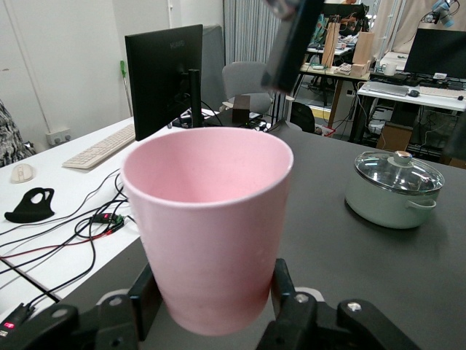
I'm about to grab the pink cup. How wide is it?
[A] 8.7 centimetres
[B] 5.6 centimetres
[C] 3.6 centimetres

B

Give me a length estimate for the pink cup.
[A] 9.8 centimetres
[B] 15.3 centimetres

A

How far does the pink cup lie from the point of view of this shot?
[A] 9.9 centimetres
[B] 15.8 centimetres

B

